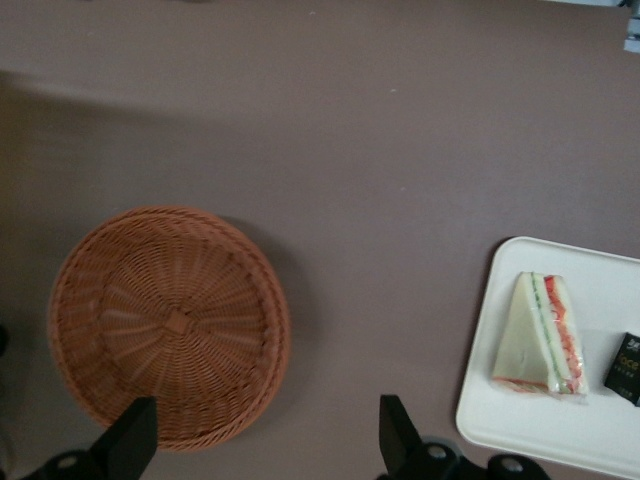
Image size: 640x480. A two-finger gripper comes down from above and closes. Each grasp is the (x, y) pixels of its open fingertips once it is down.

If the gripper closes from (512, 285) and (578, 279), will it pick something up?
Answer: No

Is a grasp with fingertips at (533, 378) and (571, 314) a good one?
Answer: No

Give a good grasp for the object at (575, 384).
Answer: [[516, 350], [589, 348]]

